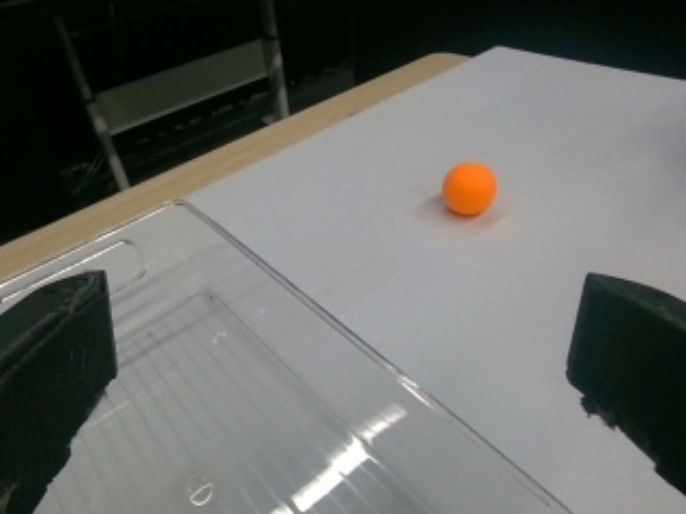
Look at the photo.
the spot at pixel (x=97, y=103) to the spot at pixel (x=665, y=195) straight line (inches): 64.2
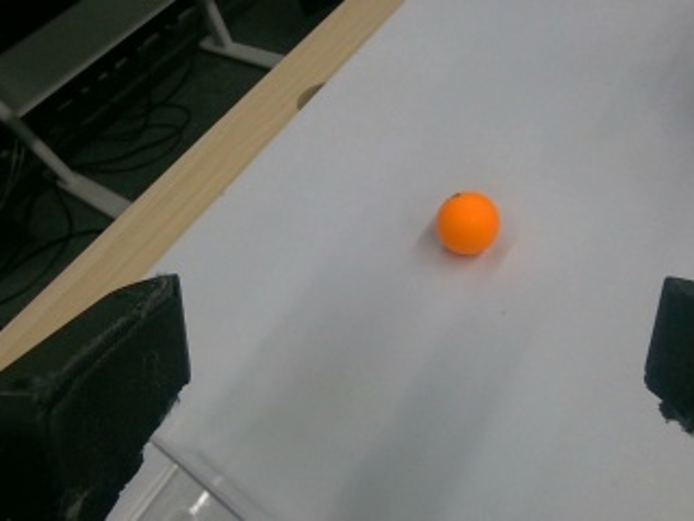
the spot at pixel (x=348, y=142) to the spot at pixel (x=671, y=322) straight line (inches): 13.8
